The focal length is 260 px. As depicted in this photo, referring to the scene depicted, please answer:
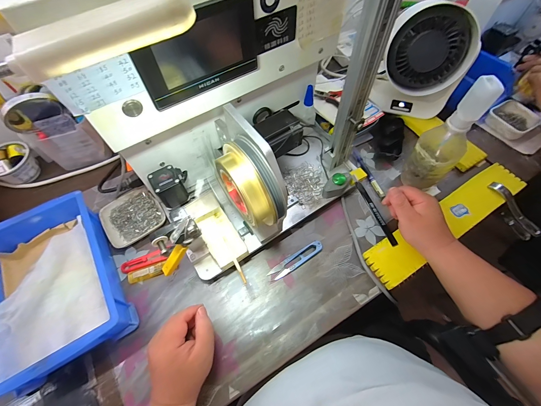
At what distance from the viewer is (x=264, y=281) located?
426mm

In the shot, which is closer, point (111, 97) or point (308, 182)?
point (111, 97)

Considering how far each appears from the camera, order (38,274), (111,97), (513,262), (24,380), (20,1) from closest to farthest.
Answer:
1. (20,1)
2. (111,97)
3. (24,380)
4. (38,274)
5. (513,262)

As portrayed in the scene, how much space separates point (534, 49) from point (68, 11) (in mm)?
761

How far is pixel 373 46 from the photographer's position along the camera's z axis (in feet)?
1.012

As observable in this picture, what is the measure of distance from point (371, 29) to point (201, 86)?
0.670ft

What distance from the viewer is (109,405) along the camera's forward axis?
352mm

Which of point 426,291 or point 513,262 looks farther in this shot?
point 513,262

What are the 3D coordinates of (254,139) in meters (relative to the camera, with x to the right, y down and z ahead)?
(-0.019, -0.072, 0.298)

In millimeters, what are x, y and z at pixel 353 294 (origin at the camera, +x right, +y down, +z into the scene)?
(131, 143, 411)

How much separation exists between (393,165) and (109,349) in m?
0.594

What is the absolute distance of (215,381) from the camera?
35.9cm

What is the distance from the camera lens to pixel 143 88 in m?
0.275

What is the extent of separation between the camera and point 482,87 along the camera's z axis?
1.081ft

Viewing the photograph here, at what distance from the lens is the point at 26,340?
369 millimetres

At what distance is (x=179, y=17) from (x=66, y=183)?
1.847ft

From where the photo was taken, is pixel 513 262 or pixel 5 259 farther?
pixel 513 262

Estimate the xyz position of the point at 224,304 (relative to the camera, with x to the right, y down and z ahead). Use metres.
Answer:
(-0.073, 0.159, 0.409)

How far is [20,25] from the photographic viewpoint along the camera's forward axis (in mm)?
190

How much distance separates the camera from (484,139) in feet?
1.788

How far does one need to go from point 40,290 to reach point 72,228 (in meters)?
0.104

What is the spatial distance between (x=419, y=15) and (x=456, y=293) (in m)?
0.465

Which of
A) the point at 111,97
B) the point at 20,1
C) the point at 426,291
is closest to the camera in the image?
the point at 20,1
